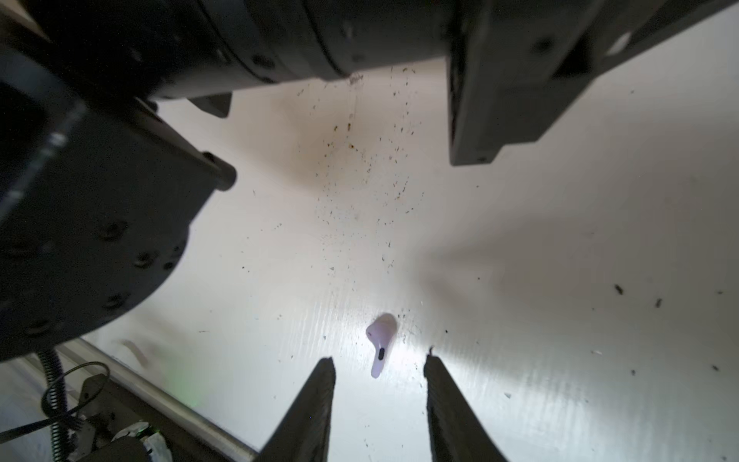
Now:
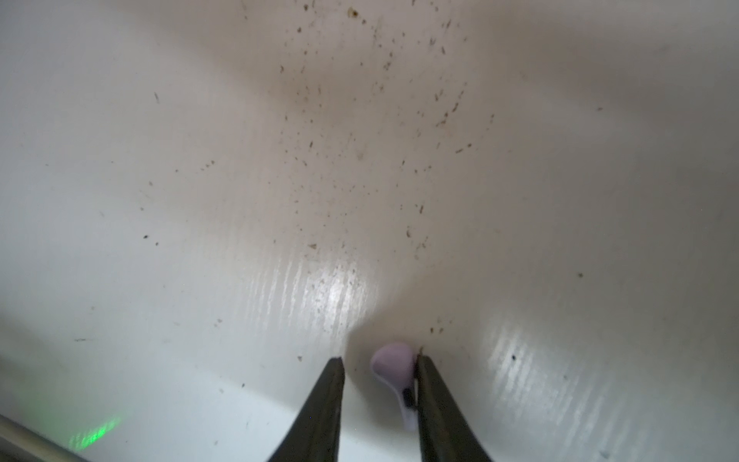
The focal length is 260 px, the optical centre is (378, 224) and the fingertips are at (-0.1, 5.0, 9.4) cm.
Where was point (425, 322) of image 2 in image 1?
[395, 311]
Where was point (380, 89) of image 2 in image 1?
[366, 182]
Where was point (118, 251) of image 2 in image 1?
[227, 276]
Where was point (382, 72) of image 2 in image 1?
[366, 174]
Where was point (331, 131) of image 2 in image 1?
[341, 205]
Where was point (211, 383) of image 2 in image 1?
[273, 356]
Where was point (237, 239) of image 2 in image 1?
[292, 267]
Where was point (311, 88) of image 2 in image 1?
[331, 183]
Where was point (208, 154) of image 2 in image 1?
[277, 219]
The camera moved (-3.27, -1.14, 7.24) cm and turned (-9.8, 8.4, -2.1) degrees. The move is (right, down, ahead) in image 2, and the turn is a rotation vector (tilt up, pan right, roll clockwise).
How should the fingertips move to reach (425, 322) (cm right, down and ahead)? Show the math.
Same point in image 1: (395, 311)
Lens distortion: small
With the camera's turn undone = (395, 311) rotated by (9.8, -8.4, 2.1) degrees = (355, 264)
Shift in x = 355 - 425 = -70 px
Pixels from centre = 355 - 378 = -23 px
Depth = (focal length * move right - pixels from centre * move ahead) / shift = (260 * (-3.27) - (-23) * 7.24) / (-70) = (-850.2 - (-166.52)) / (-70) = -683.68 / (-70) = 9.8 cm
Right of the camera: about 1.8 cm
Down from the camera: about 3.5 cm
From the fingertips = (right, down, depth) - fingertips = (1.8, 3.5, 9.8) - (-0.1, 5.0, 9.4) = (1.9, -1.5, 0.4) cm
Between the fingers? maybe
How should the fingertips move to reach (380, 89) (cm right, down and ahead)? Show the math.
Same point in image 1: (366, 182)
Lens distortion: small
With the camera's turn undone = (366, 182) rotated by (9.8, -8.4, 2.1) degrees = (328, 132)
Shift in x = 328 - 380 = -52 px
Pixels from centre = 328 - 378 = -50 px
Depth = (focal length * move right - pixels from centre * move ahead) / shift = (260 * (-3.27) - (-50) * 7.24) / (-52) = (-850.2 - (-362)) / (-52) = -488.2 / (-52) = 9.4 cm
Right of the camera: about 0.1 cm
Down from the camera: about -4.6 cm
From the fingertips = (right, down, depth) - fingertips = (0.1, -4.6, 9.4) - (-0.1, 5.0, 9.4) = (0.2, -9.6, 0.0) cm
Between the fingers? no
